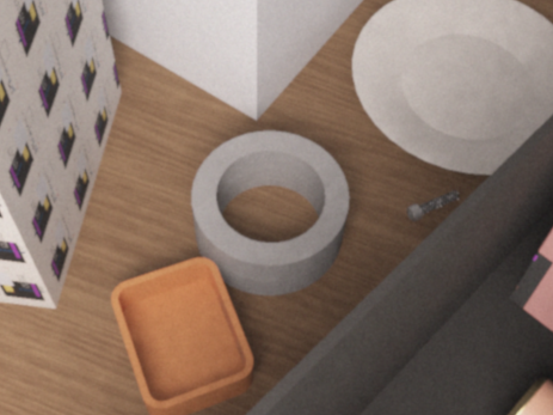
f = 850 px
1. camera to the tray at [183, 339] distance pls
59.3 cm
2. Range to the plate at [462, 74]?
71.7 cm
3. how far is the tray at [183, 339] from the plate at [462, 74] in real life
32.5 cm
